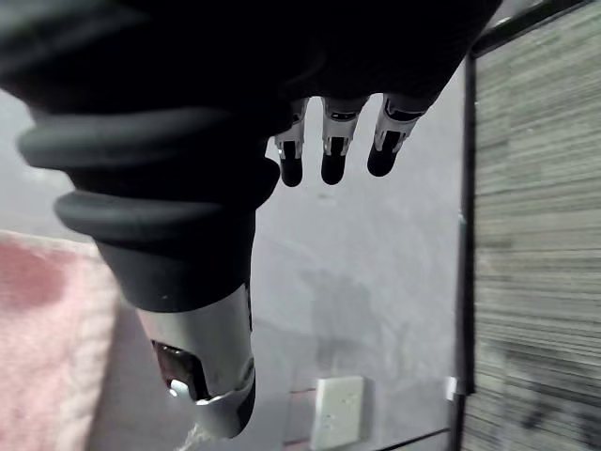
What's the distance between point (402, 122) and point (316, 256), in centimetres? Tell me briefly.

The straight-line distance between point (402, 122) and point (316, 256) is 26.7 centimetres.

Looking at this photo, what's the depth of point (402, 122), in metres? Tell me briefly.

Looking through the camera, point (402, 122) is about 0.123 metres away.

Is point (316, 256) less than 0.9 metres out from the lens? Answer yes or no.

Yes

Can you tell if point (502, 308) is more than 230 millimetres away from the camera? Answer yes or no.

Yes

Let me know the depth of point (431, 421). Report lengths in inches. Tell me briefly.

Point (431, 421) lies at roughly 20.2 inches from the camera.

